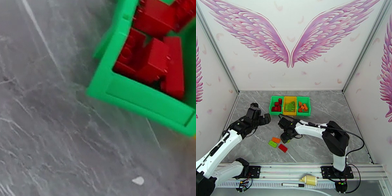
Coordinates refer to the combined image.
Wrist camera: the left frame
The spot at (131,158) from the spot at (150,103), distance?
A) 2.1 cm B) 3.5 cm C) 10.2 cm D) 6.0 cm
D

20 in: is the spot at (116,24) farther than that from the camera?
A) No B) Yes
A

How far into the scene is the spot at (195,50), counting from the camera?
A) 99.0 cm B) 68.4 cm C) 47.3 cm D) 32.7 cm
D

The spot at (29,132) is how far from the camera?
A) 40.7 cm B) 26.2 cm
B

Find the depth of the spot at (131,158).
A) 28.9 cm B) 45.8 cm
A

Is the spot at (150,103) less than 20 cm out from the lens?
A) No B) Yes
A

